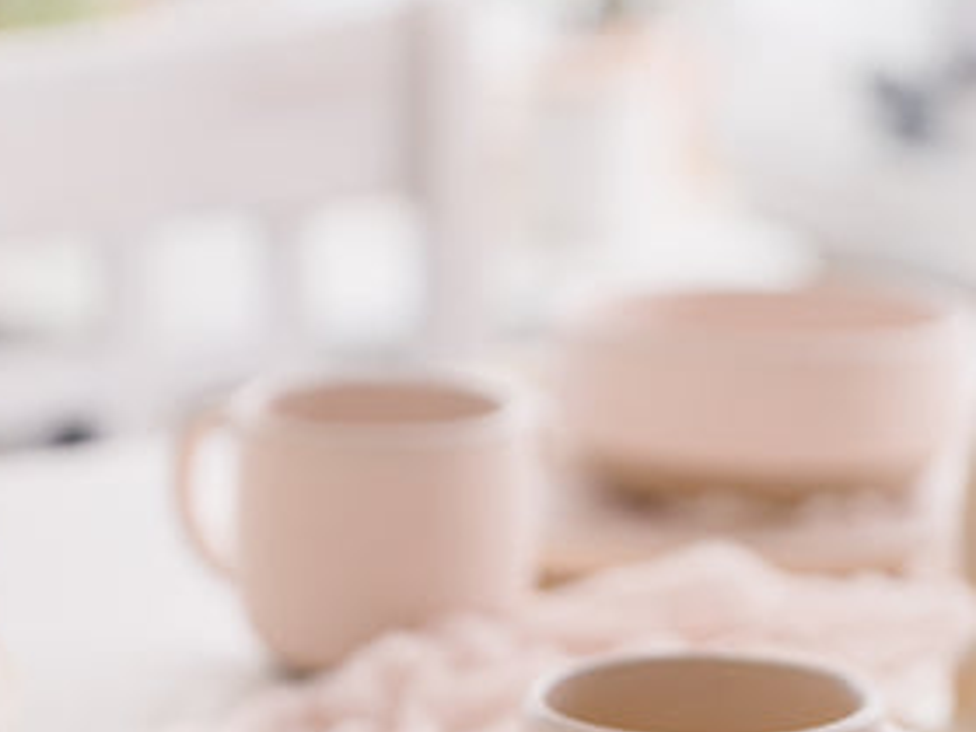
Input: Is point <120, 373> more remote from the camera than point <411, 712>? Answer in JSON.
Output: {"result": true}
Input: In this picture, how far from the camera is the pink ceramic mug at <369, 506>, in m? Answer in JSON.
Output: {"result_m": 1.52}
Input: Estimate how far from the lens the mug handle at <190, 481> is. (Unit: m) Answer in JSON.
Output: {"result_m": 1.62}
